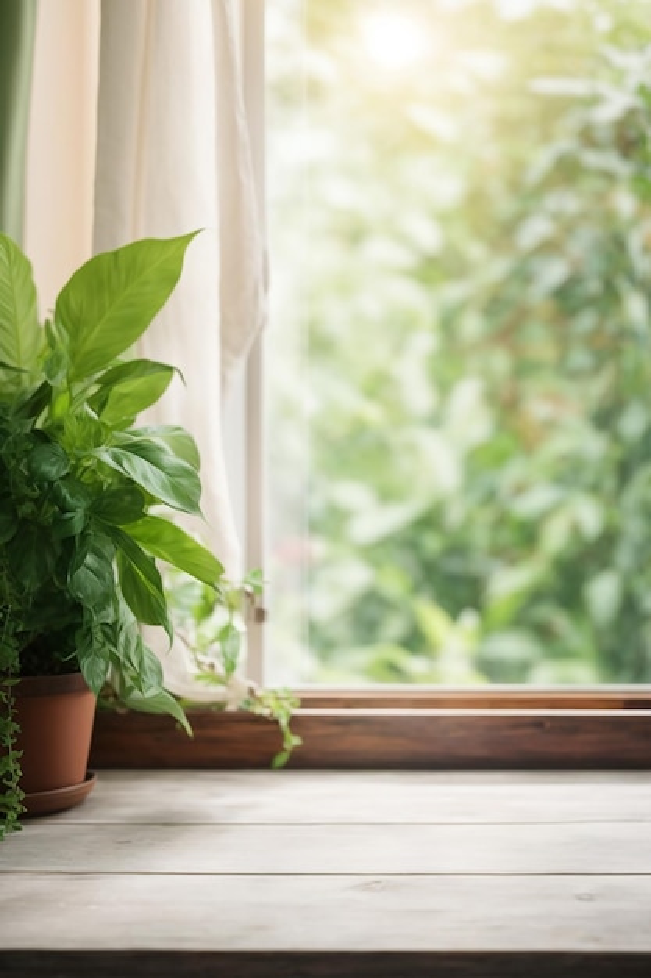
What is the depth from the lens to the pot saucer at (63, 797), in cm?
109.6
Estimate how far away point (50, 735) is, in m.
1.083
